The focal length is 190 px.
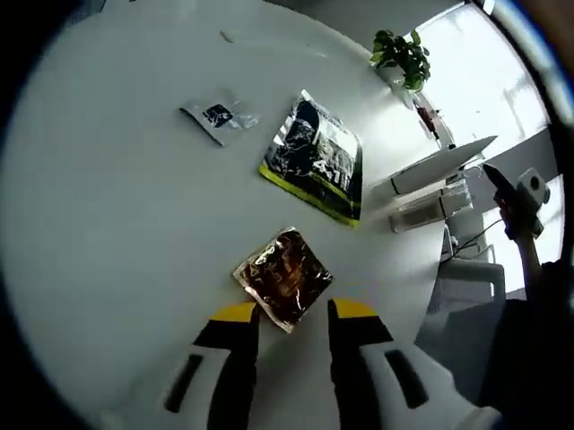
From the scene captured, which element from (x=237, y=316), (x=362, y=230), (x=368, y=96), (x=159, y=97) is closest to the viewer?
(x=237, y=316)

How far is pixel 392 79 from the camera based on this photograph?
2.202 feet

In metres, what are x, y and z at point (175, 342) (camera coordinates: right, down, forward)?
(-0.075, 0.083, 0.085)

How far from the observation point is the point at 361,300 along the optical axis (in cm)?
17.3

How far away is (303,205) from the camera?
0.553 ft

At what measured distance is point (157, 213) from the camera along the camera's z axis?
4.11 inches

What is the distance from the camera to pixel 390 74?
649 mm

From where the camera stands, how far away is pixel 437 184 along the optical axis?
20.41 inches

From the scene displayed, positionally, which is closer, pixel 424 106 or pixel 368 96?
pixel 368 96

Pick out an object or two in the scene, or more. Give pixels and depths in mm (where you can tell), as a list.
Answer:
- white chair (469, 277)
- small silver sachet (218, 116): 147 mm
- potted plant (399, 49)
- white table (117, 233)
- copper foil sachet (282, 277): 136 mm

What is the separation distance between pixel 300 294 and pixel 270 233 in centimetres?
5.3

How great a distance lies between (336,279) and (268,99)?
0.204 m

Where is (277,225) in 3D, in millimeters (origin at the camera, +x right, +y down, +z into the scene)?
(-10, 8, 150)

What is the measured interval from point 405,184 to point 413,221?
0.167 ft

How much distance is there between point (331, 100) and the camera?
0.263 m

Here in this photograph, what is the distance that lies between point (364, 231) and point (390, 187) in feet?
0.227

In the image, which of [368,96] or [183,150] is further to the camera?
[368,96]

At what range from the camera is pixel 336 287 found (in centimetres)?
16.1
